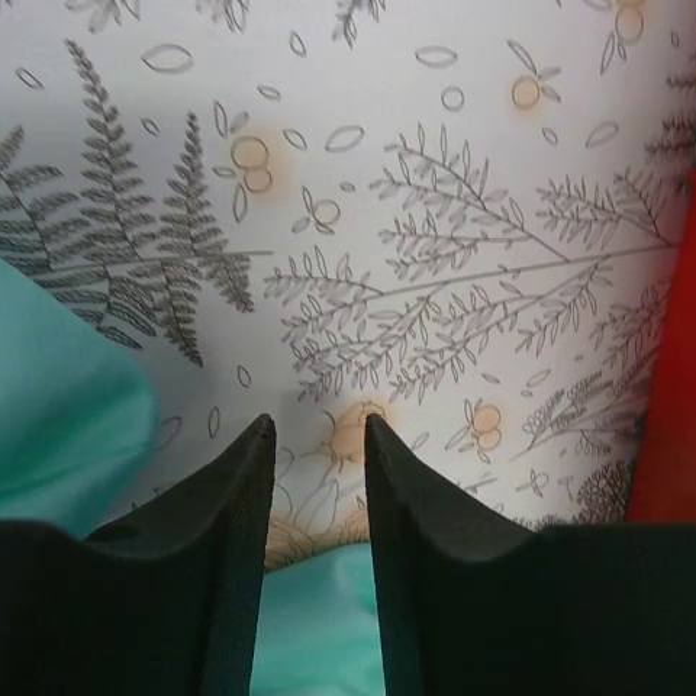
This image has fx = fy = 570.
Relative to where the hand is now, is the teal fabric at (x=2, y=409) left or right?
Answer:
Left.
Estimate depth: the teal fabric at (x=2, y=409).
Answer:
Roughly 11.6 cm.
